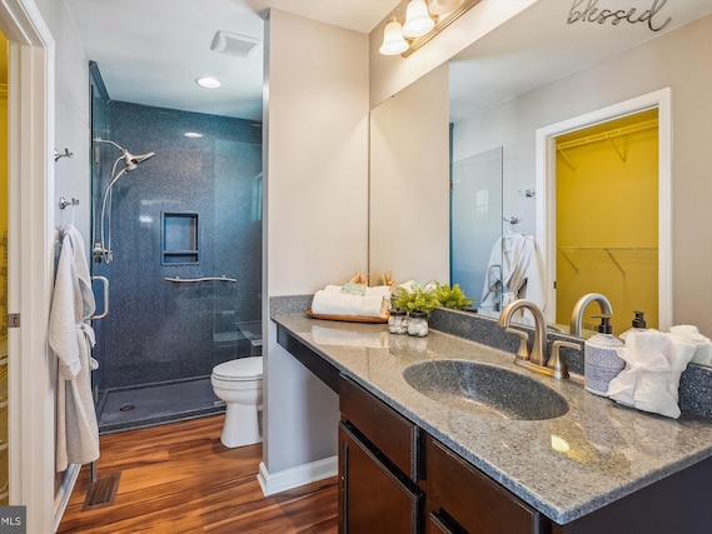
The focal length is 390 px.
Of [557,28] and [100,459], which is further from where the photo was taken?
[100,459]

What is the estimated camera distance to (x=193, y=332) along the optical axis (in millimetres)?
3374

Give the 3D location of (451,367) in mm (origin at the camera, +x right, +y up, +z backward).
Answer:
(316, -335, -1310)

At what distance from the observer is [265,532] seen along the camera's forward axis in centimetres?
165

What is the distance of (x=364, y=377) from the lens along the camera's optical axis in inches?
44.3

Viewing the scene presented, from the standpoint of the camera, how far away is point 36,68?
4.82 ft

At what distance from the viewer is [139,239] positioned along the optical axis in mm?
3186

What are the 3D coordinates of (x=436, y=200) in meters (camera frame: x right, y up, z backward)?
(0.38, 0.32, -1.88)

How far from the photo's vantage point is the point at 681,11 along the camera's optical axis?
0.99 m

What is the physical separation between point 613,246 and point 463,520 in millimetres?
866

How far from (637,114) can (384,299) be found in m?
1.18

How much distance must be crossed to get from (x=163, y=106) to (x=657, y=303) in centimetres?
355

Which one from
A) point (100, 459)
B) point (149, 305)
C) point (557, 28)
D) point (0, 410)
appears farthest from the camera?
point (149, 305)

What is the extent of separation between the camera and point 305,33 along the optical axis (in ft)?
6.60

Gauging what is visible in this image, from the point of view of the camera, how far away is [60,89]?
175 centimetres

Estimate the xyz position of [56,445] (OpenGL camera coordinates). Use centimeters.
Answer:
(-132, -79, -165)

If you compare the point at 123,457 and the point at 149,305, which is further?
the point at 149,305

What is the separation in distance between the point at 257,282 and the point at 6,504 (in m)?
2.24

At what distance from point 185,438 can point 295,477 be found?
0.92 m

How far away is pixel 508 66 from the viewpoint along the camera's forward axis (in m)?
1.47

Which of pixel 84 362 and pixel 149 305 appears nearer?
pixel 84 362

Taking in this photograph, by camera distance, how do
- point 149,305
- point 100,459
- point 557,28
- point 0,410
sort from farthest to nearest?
point 149,305 > point 100,459 > point 0,410 > point 557,28

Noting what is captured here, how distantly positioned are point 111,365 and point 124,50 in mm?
2341
